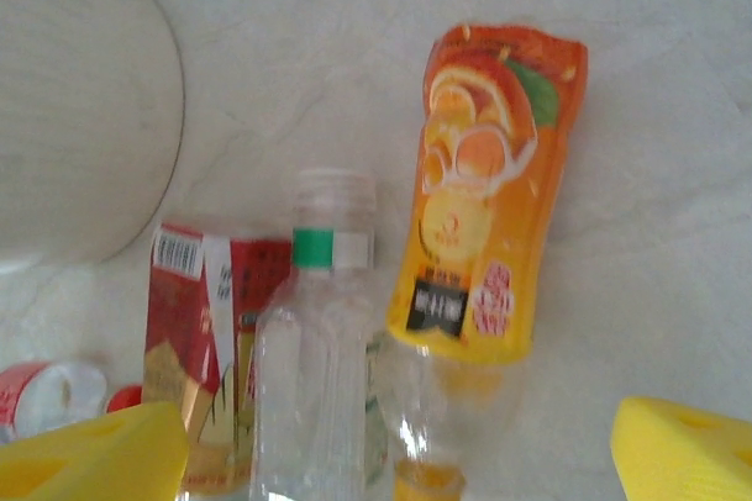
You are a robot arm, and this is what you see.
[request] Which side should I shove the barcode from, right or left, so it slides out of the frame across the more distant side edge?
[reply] Left
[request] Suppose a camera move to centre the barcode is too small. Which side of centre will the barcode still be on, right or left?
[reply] Left
